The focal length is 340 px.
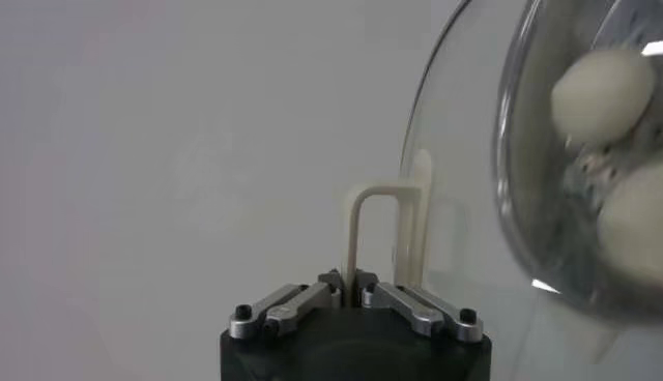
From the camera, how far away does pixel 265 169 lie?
1.773 ft

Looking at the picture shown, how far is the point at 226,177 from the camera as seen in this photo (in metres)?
0.547

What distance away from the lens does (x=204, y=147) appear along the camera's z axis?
1.758 feet

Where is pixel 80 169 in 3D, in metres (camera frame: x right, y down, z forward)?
(-0.412, -0.036, 0.549)

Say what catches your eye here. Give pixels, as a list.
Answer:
- thin handle [353, 225]
- glass [456, 208]

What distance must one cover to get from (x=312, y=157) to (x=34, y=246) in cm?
51.2

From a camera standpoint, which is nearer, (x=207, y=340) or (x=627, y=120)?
(x=627, y=120)

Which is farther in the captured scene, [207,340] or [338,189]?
[207,340]

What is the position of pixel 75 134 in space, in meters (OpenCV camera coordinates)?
(-0.410, -0.091, 0.536)

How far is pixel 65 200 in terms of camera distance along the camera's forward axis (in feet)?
1.849

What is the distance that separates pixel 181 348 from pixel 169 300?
0.100 meters

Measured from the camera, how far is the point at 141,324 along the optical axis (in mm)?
616

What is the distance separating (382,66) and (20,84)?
1.820ft

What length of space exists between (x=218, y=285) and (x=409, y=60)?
0.481m

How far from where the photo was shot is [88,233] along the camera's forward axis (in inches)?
22.79

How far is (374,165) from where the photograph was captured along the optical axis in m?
0.529

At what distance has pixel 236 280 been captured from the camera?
0.588m

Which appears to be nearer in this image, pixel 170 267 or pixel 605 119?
pixel 605 119
